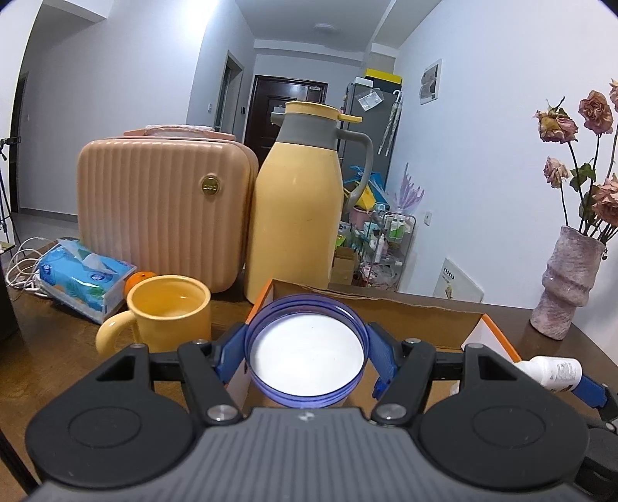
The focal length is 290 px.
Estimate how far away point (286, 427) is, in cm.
5.5
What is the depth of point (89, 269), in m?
0.313
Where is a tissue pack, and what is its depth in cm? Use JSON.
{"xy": [93, 292], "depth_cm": 29.8}
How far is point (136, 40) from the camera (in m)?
1.893
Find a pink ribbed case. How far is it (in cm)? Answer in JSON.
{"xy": [145, 208], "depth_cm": 37.9}
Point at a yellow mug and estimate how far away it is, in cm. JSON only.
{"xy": [162, 295], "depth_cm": 32.5}
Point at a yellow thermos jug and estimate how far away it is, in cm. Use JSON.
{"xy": [297, 204], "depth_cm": 39.4}
